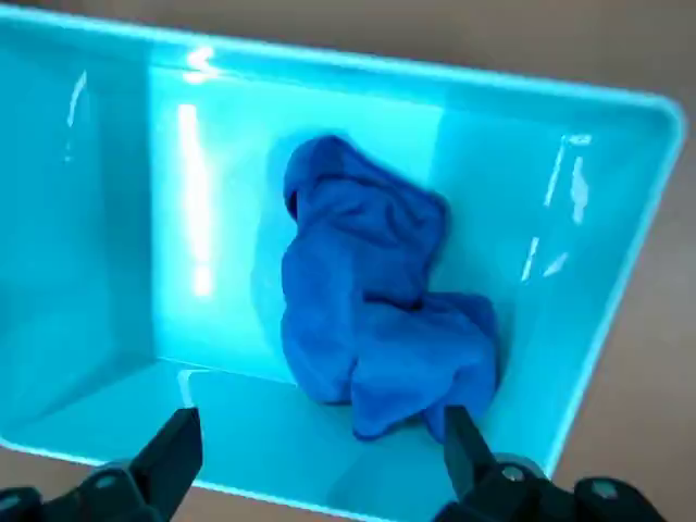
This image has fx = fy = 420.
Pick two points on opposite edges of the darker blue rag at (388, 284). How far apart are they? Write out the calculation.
True span ≈ 16.6 cm
Opposite edges: (388, 172), (388, 429)
Span in the image = 429 − 172 = 257 px
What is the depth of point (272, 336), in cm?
32.0
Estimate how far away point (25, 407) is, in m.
0.255
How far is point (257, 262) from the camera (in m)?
0.303
